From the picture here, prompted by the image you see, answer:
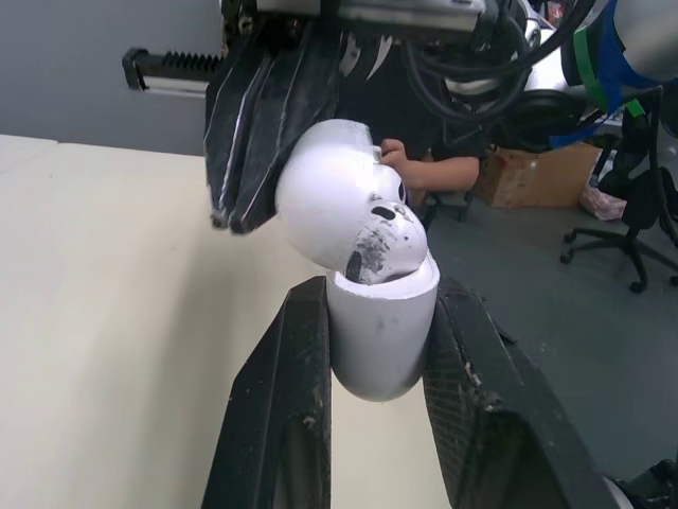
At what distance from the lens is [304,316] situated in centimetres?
7.1

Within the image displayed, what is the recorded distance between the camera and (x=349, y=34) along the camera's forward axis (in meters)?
0.121

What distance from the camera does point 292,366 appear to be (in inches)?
2.50

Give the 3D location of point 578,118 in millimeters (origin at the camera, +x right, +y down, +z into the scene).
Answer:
(157, -91, 270)

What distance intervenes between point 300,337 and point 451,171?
0.927 m

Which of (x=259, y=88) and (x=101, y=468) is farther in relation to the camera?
(x=101, y=468)

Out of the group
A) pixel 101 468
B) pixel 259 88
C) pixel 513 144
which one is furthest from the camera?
pixel 513 144

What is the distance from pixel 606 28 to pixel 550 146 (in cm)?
8.1

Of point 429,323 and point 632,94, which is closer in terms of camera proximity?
point 429,323

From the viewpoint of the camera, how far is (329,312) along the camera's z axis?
75 millimetres

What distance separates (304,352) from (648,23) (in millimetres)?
264

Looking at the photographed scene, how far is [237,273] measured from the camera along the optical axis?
0.311m

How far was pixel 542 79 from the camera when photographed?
261 mm

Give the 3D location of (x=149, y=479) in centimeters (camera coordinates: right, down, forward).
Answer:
(-7.7, 8.9, 16.5)

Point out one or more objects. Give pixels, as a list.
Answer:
- cardboard box (530, 175)
- office chair (640, 200)

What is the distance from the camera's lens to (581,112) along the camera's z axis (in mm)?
267

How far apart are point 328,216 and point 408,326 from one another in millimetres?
23

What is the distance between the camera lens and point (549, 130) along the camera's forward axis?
280mm
